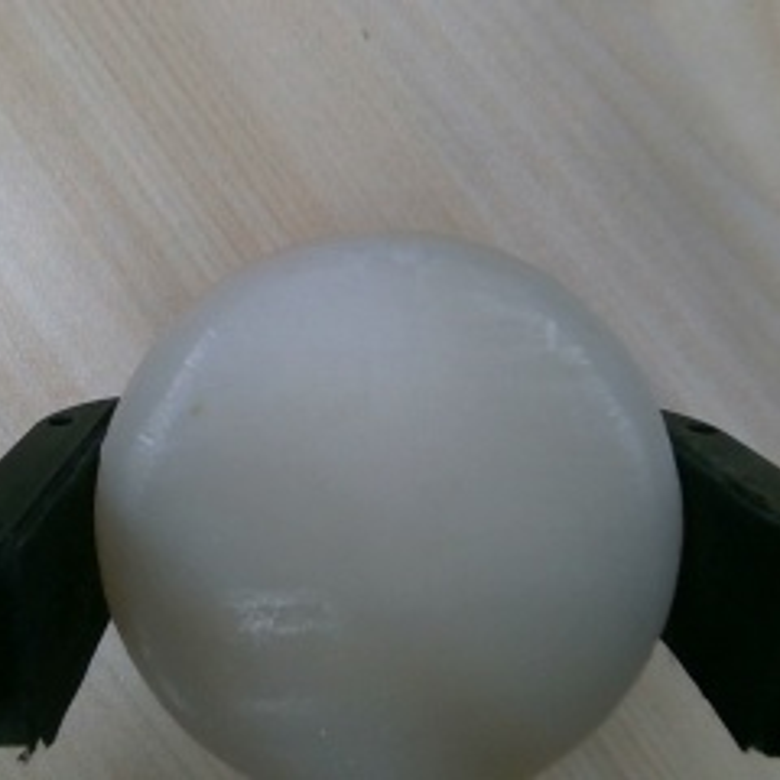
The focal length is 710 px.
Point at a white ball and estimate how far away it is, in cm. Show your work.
Location: (391, 502)
Opposite edges: (99, 508), (677, 508)
Size in pixels = 677 - 99 = 578 px
Real size ~ 6.3 cm
Distance from the camera = focal length * real size / size in pixels = 710 * 6.3 / 578 = 7.7 cm
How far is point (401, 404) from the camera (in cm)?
7.1
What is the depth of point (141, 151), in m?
0.13
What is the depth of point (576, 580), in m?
0.07
